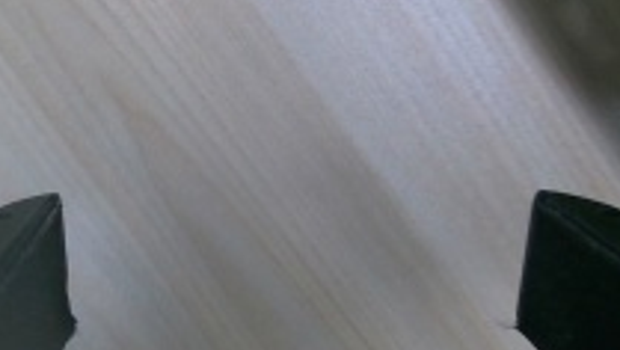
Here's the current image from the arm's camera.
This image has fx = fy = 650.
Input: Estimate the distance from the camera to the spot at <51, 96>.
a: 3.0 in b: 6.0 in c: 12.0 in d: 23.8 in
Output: b: 6.0 in
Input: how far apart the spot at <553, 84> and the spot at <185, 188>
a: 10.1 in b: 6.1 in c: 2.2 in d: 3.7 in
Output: d: 3.7 in
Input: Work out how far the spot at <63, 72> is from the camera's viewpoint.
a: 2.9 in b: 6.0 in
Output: b: 6.0 in
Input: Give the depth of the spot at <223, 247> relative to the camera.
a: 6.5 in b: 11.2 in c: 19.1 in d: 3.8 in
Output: a: 6.5 in
